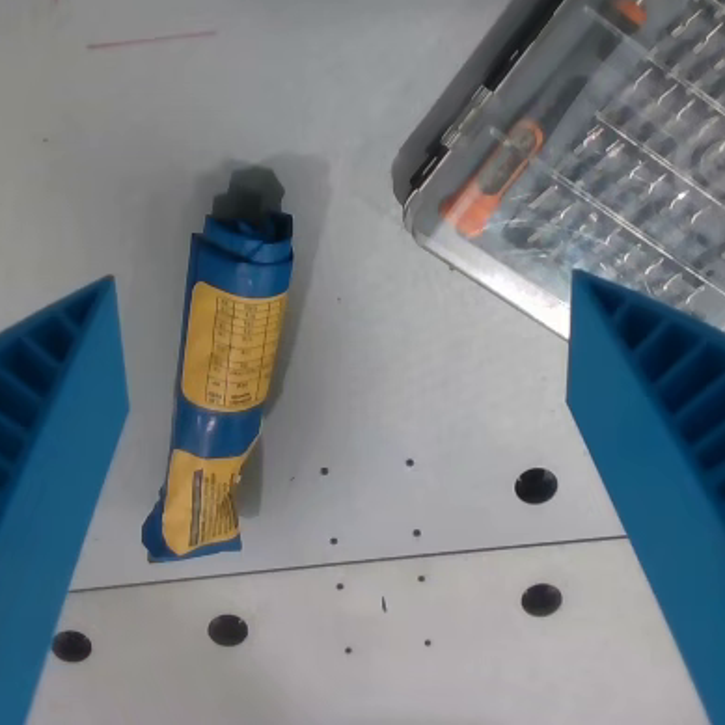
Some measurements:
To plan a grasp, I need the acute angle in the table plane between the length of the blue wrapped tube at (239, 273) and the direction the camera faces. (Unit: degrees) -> 14
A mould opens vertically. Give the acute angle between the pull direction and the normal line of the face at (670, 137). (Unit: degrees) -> 3
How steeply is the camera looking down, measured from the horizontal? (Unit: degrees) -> 60
